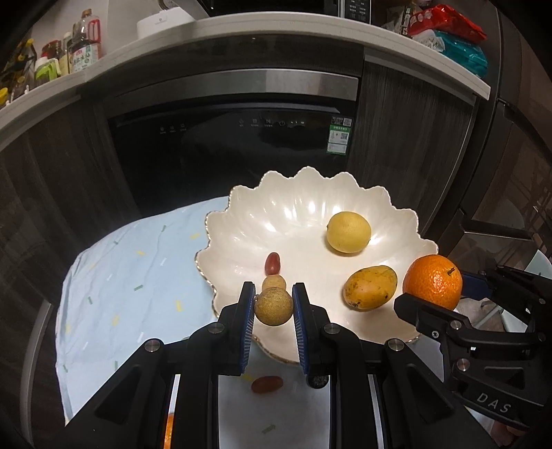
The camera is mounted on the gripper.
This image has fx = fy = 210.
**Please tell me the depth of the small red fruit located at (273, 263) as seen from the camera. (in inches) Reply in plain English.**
Maybe 10.0 inches.

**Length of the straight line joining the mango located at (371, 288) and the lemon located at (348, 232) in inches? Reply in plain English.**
Estimated: 3.0 inches.

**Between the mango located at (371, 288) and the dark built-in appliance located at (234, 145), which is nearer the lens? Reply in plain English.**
Pretty sure it's the mango.

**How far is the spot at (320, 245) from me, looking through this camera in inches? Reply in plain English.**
11.6 inches or so.

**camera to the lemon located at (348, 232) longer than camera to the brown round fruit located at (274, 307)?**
yep

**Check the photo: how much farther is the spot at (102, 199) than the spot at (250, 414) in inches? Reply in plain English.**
11.9 inches behind.

